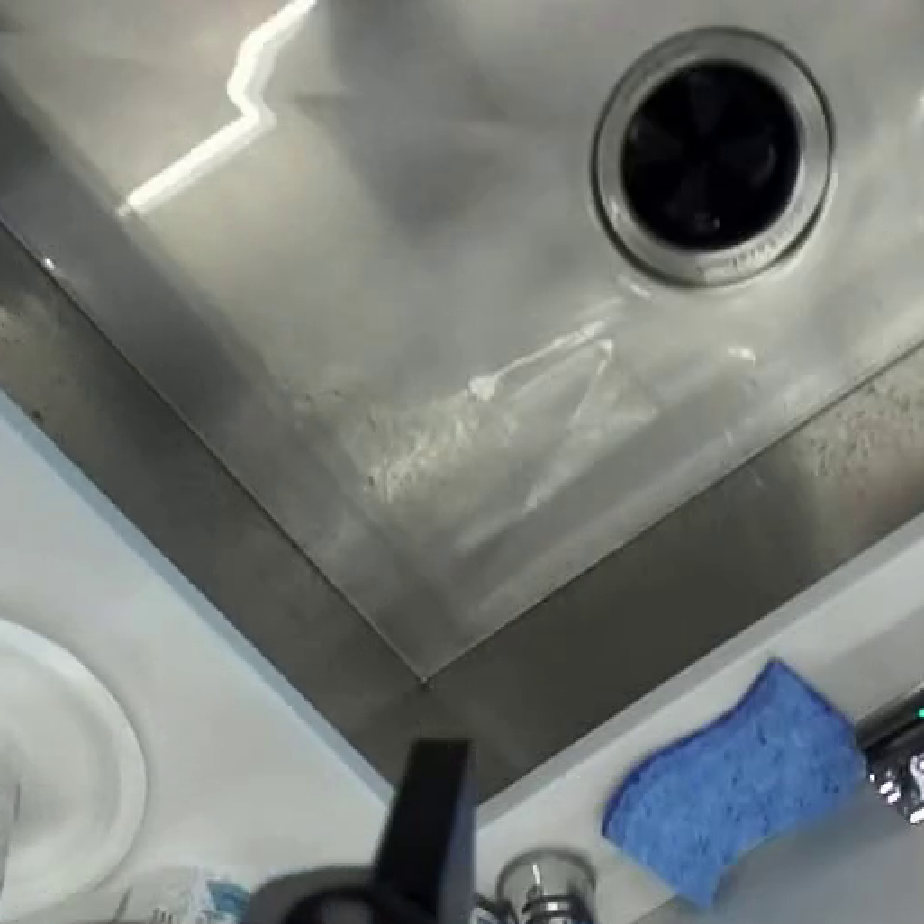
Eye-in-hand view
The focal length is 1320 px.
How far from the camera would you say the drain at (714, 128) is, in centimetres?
Around 62.5cm.
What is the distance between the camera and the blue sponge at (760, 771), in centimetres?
The blue sponge at (760, 771) sits about 57.5cm away.
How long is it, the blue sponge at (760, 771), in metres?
I'd say 0.108m.
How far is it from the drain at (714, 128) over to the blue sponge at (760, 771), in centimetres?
I'd say 30.4cm.
